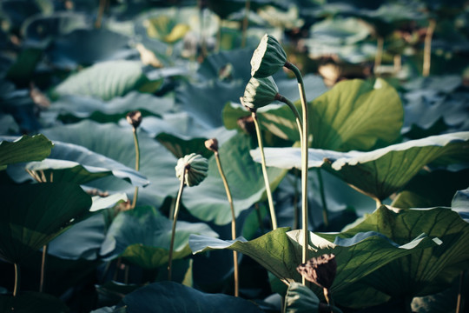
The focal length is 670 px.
[request] From where this photo was taken, how far away is the lotus seed pod at 267,57 in feet?
[reply] 4.3
[request] From where this photo was taken, how far away is the green stem at 302,159 in feet?
[reply] 4.5
[request] From where this photo was taken, how far away is the large green lotus leaf at 290,252 in feet?
[reply] 4.8
[request] From where this photo was taken, how far away is the sunlit leaf at 148,237 in feet?
[reply] 6.4
[request] From where this photo was taken, how far away is the blurred leaf at 76,166 in feet?
[reply] 5.6
[request] How far from the large green lotus leaf at 290,252 is the green stem at 302,159 in feet?
[reply] 0.7
[request] How long is it, the large green lotus leaf at 290,252 in feet?
[reply] 1.7
[request] Do you know how wide the lotus seed pod at 267,57 is in feet?
[reply] 0.3
